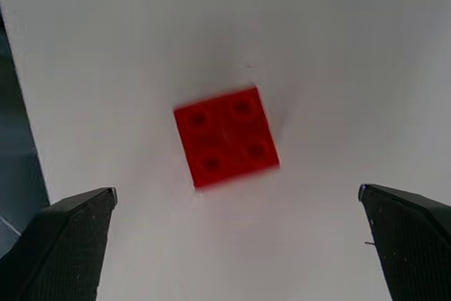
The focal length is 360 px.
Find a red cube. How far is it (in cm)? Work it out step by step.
Position in the image: (225, 137)
Edge pixels: (185, 149), (269, 124)
Span in pixels = √((269 - 185)² + (149 - 124)²) = 88 px
Physical span ≈ 3.1 cm
Distance from the camera = focal length × physical span / span in pixels = 360 × 3.1 / 88 = 12.7 cm
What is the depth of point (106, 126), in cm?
16.5
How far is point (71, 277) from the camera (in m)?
0.074
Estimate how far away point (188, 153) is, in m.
0.127
